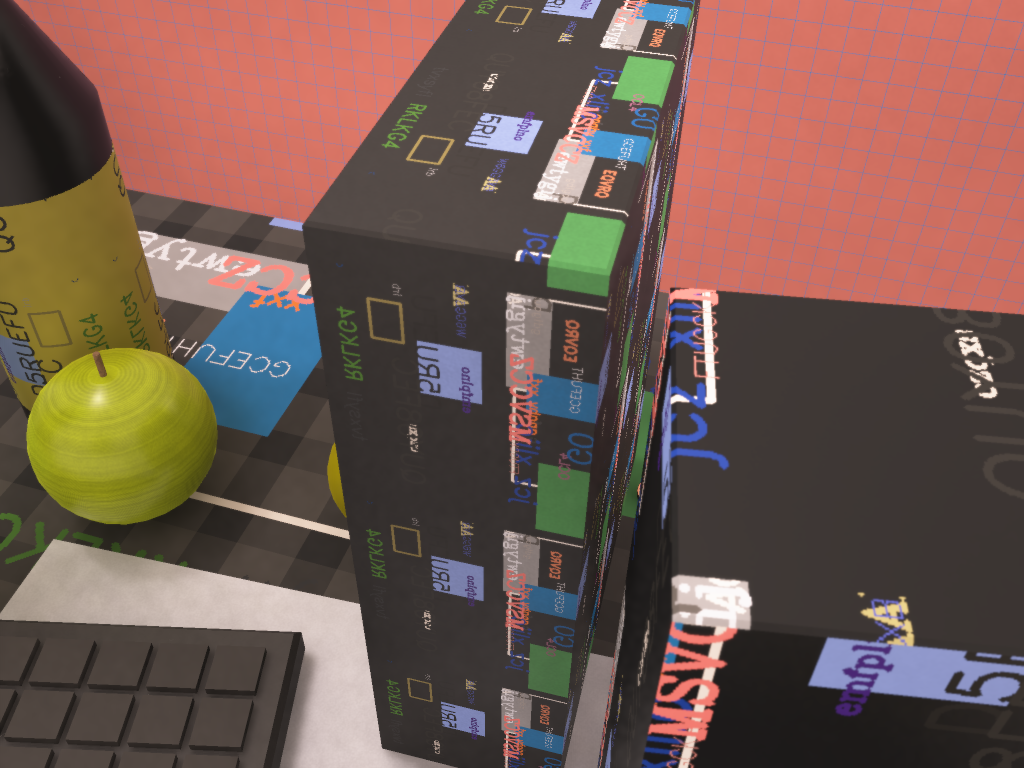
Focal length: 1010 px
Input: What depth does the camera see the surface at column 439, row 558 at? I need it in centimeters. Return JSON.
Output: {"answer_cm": 24.7}
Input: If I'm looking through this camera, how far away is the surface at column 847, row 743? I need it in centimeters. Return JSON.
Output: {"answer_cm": 14.6}
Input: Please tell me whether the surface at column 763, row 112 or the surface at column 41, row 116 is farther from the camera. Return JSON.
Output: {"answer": "surface at column 763, row 112"}
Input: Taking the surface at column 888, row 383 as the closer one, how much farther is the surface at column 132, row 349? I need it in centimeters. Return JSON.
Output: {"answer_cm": 21.7}
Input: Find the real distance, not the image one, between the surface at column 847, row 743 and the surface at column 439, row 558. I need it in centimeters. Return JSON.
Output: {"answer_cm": 12.1}
